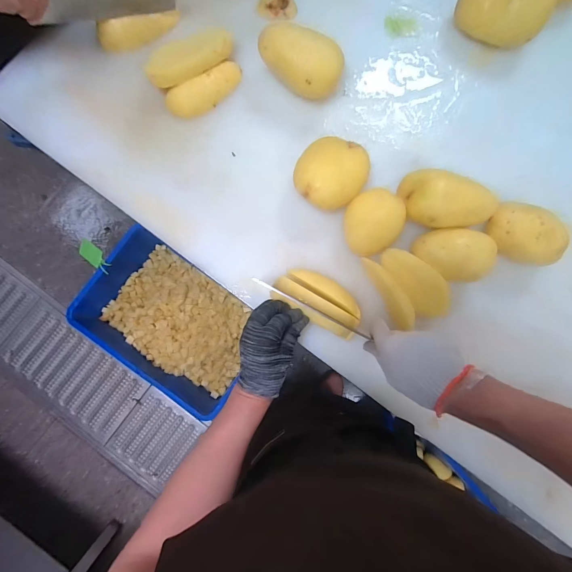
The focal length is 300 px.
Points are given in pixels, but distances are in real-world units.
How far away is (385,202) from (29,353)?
171.9 cm

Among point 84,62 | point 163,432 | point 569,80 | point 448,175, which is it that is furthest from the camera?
point 163,432

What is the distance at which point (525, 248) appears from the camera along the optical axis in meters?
0.447

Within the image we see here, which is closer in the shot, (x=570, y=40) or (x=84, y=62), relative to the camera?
(x=84, y=62)

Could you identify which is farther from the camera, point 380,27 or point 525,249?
point 380,27

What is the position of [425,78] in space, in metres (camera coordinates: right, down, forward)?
(0.242, -0.358, 0.525)

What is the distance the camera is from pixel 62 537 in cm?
129.2

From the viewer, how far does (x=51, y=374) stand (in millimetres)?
1376

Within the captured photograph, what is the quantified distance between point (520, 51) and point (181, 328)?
1.154 m

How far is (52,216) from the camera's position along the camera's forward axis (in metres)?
1.431

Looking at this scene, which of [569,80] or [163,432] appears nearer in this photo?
[569,80]

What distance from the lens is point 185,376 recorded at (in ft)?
3.930

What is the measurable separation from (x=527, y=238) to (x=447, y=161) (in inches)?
6.67

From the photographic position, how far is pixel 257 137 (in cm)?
49.0

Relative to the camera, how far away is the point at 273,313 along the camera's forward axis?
39.3 cm

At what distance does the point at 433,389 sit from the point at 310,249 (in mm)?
260

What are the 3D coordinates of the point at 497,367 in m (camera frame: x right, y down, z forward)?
(0.342, 0.132, 0.493)

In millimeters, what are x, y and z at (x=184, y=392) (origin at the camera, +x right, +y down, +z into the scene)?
(-398, 414, 1187)

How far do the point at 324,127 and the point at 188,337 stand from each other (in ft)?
2.941

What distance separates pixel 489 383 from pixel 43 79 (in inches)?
29.11

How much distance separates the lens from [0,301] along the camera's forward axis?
1.471m

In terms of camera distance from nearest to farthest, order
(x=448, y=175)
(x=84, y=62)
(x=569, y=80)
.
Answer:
(x=448, y=175) < (x=84, y=62) < (x=569, y=80)

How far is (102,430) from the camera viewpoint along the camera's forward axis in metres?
1.336
